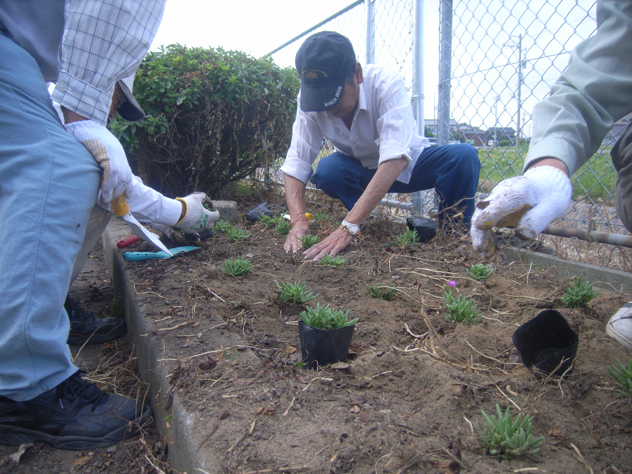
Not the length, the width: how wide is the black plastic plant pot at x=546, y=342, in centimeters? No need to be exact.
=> roughly 11 cm
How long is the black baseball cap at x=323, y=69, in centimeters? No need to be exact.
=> roughly 24 cm
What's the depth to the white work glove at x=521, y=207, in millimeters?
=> roughly 661 mm
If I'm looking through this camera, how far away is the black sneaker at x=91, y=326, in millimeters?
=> roughly 1114 mm
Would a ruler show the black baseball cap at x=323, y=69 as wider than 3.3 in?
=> yes
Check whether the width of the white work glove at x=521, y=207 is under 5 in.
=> yes
